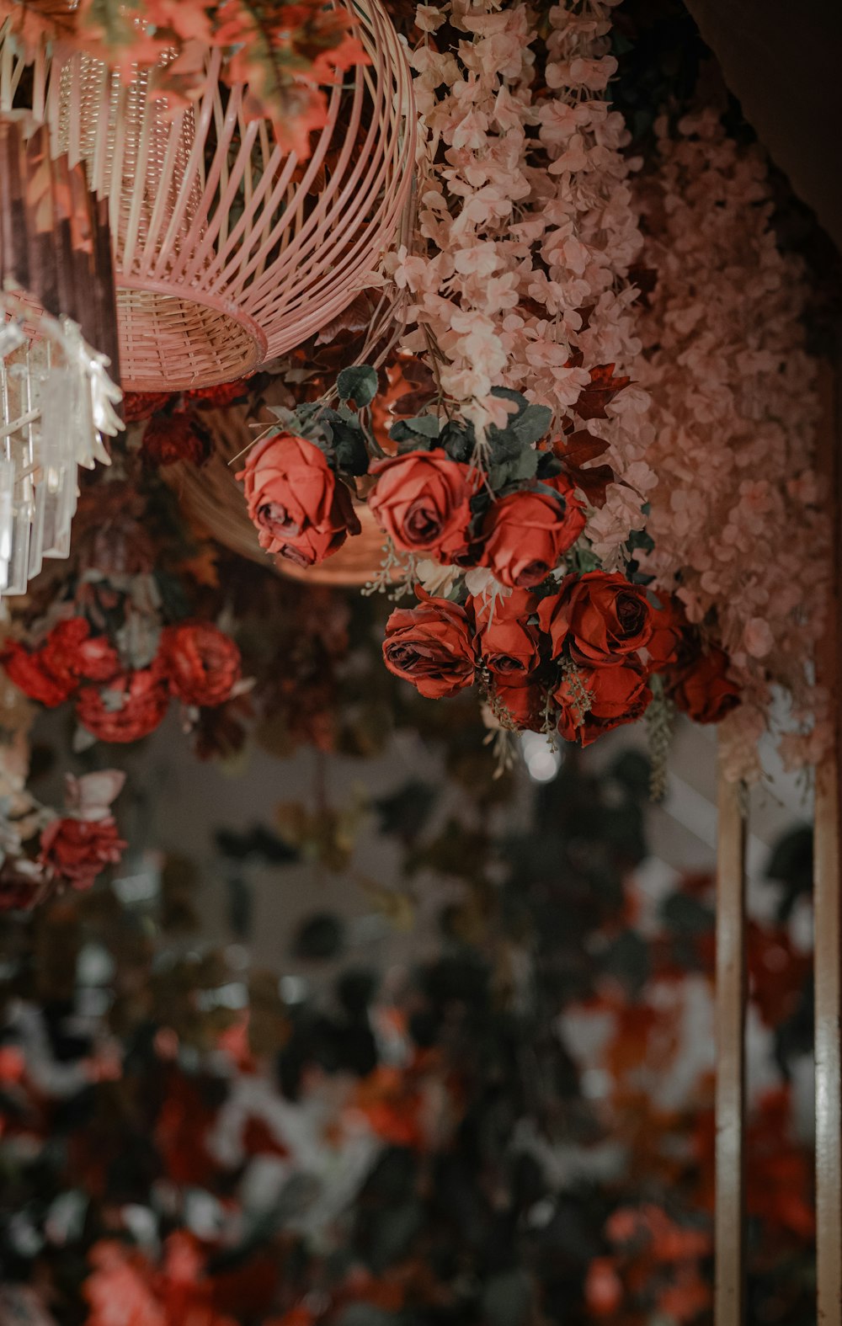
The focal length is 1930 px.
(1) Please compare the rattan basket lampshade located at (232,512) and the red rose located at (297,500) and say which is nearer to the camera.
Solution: red rose
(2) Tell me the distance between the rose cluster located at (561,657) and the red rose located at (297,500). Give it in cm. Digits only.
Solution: 20.0
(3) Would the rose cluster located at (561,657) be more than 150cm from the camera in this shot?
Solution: No.
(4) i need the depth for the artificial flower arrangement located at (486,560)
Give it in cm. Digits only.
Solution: 109.0
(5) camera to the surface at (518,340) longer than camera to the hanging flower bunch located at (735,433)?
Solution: No.
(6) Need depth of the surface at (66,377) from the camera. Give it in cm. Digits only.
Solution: 100.2
